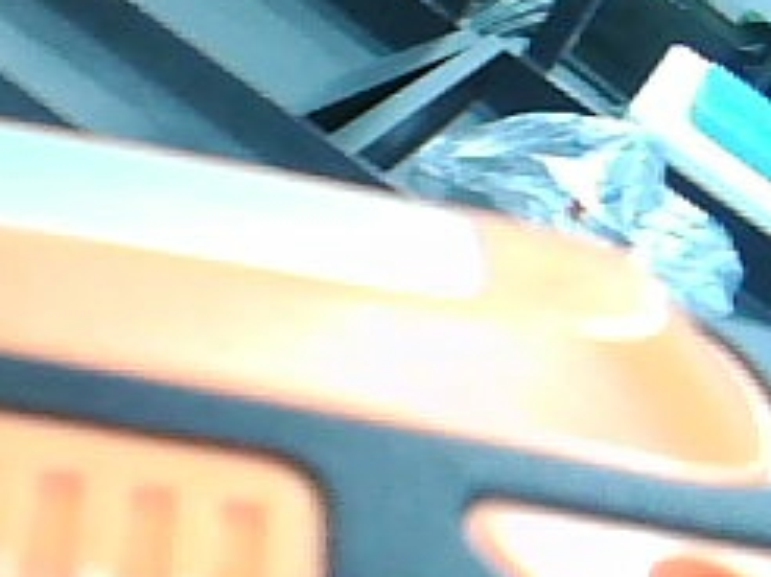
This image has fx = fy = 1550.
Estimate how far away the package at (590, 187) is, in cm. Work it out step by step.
Physical span ≈ 29.0 cm
Edges: (463, 132), (733, 250)
Span in pixels = sqrt((733 - 463)^2 + (250 - 132)^2) = 295 px
Depth = focal length * physical span / span in pixels = 1550 * 29.0 / 295 = 152.4 cm
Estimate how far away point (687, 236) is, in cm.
147.3
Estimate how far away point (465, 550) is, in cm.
6.4
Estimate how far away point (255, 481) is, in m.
0.07
